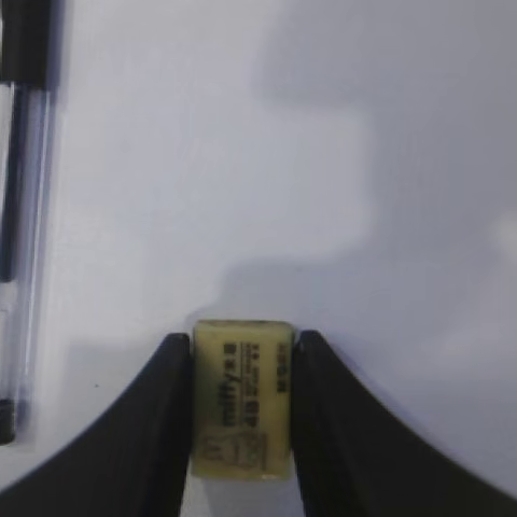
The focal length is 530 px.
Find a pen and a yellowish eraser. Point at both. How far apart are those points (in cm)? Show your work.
Pen: pixel (23, 72), depth ~ 12.5 cm
Yellowish eraser: pixel (240, 355), depth ~ 10.7 cm
Offset across the image ~ 8.1 cm
Depth offset = 12.5 - 10.7 = 1.8 cm
Distance = sqrt(offset across the image**2 + depth offset**2) = sqrt(8.1**2 + 1.8**2) = 8.3 cm
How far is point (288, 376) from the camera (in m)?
0.108
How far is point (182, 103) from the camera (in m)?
0.128
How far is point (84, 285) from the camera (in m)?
0.129
